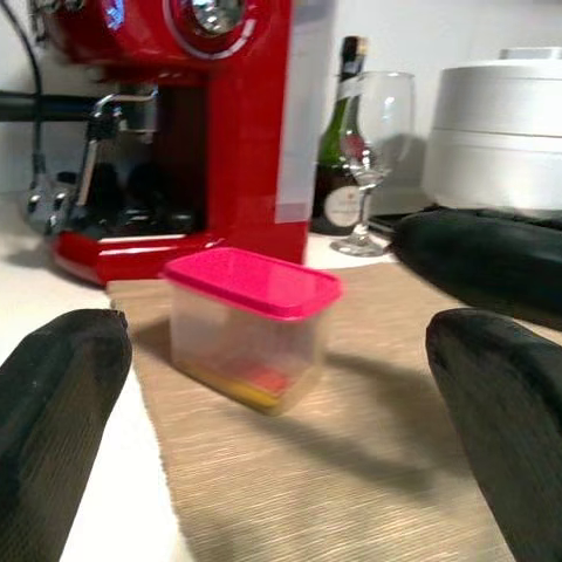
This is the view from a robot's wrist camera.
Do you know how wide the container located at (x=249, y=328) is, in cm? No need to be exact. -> My estimate is 9 centimeters.
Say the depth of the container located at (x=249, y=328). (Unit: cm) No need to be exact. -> It's 25 centimeters away.
